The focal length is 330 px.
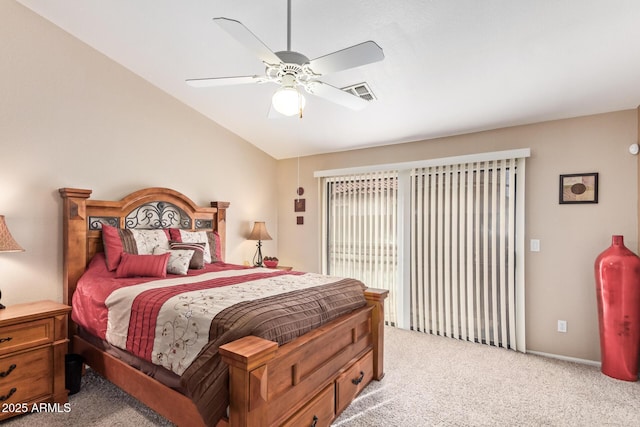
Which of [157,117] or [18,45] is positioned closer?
[18,45]

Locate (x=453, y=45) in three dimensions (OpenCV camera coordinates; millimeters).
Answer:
(988, -1243, 2445)

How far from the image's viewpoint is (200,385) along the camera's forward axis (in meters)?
1.56

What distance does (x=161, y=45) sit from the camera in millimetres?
2971

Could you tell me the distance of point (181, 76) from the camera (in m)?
3.40

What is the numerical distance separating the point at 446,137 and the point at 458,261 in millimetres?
1462

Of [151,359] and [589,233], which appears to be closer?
[151,359]

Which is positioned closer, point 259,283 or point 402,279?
point 259,283

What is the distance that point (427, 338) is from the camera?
3807mm

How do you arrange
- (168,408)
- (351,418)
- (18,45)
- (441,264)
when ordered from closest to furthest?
(168,408) < (351,418) < (18,45) < (441,264)

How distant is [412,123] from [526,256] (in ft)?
6.08

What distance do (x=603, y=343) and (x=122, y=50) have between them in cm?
515

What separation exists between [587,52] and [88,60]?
165 inches

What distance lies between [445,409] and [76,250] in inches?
129

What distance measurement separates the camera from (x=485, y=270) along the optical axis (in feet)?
11.9

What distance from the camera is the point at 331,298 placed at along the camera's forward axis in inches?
89.9

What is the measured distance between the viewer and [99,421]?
2195 millimetres

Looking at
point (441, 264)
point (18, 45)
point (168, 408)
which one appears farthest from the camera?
point (441, 264)

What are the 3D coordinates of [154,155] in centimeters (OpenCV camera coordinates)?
(-183, -64, 366)

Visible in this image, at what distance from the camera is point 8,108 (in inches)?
104

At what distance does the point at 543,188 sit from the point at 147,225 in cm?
416

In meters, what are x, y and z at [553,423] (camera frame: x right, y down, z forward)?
(1.56, 1.40, 2.21)

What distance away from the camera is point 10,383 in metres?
2.19
